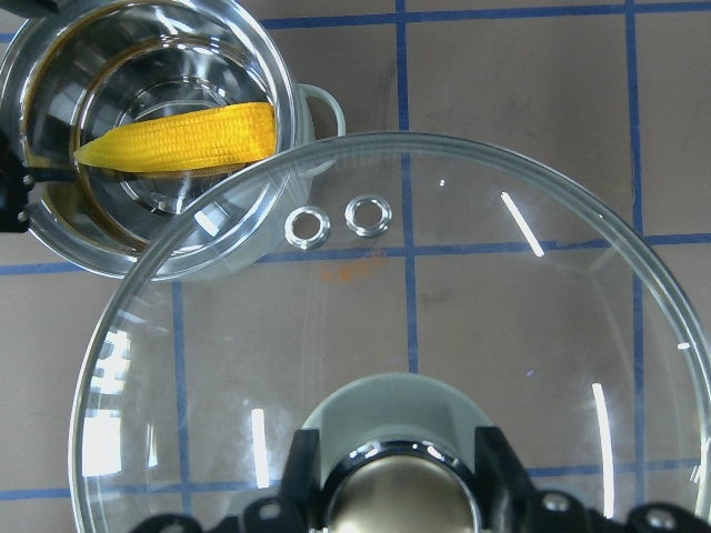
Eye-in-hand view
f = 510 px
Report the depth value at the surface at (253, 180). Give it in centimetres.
Somewhere near 20.8 centimetres.
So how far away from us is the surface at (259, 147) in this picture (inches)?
I'd estimate 17.1 inches.
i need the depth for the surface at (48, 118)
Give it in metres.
About 0.425 metres.
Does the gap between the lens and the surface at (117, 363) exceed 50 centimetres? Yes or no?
no
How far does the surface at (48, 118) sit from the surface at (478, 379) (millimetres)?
They're about 451 millimetres apart.
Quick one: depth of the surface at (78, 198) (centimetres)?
I'd say 44.3 centimetres.
